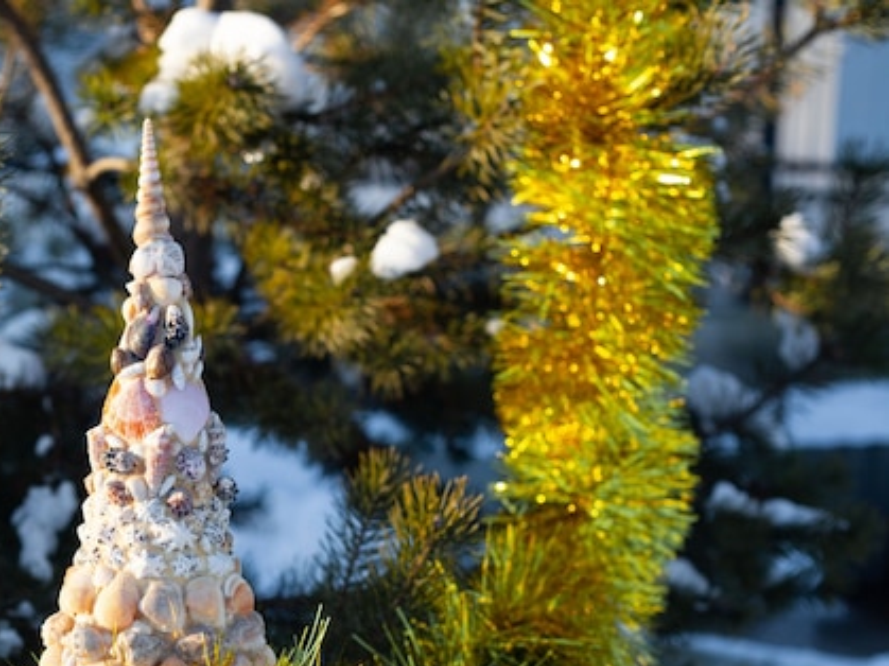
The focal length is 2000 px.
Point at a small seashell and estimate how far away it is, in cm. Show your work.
Position in the image: (149, 194)
Edges: (147, 119), (151, 240)
Span in pixels = sqrt((151 - 147)^2 + (240 - 119)^2) = 121 px
Actual span: about 5.2 cm
Distance from the camera = focal length * actual span / span in pixels = 2000 * 5.2 / 121 = 86.0 cm
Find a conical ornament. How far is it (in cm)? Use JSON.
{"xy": [151, 516], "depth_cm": 84.8}
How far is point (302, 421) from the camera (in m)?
1.161
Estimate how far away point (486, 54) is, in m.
1.072
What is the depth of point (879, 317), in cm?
138.1
